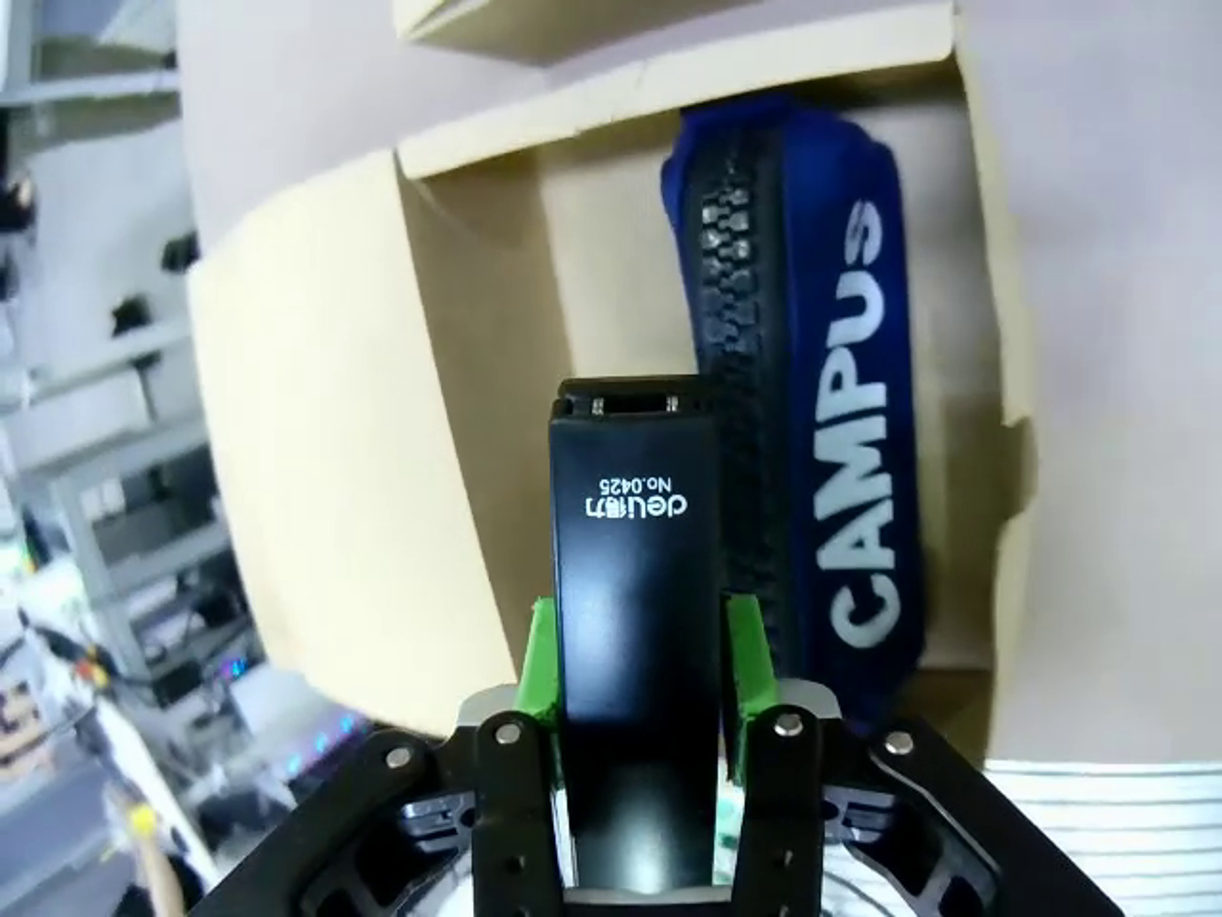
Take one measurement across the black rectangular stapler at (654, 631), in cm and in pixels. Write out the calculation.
Real span ≈ 2.7 cm
Edges: (557, 633), (720, 631)
Apparent span = √((720 − 557)² + (633 − 631)²) = 163 px
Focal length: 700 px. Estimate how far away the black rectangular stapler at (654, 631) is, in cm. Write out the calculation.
Depth = focal length × real span / apparent span = 700 × 2.7 / 163 = 11.6 cm
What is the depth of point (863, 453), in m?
0.22
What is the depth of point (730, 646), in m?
0.13
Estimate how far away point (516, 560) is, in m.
0.28
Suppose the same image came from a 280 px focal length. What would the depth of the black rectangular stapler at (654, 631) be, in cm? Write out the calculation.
Depth = focal length × real span / apparent span = 280 × 2.7 / 163 = 4.6 cm
